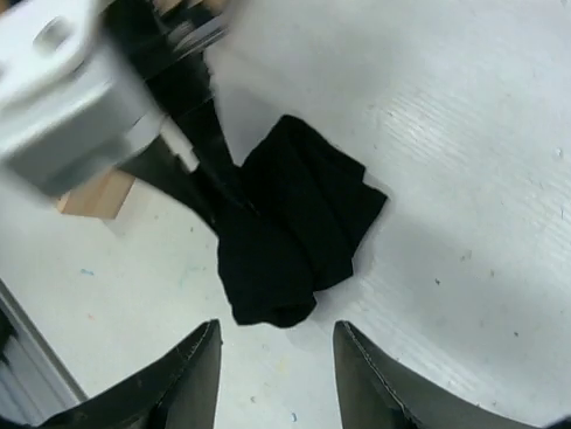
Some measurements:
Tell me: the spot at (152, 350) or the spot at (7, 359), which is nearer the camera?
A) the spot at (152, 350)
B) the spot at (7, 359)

A

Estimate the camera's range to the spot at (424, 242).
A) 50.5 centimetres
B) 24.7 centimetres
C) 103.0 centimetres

B

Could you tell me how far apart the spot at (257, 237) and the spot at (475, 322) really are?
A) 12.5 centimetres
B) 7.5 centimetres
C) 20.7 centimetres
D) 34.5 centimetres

A

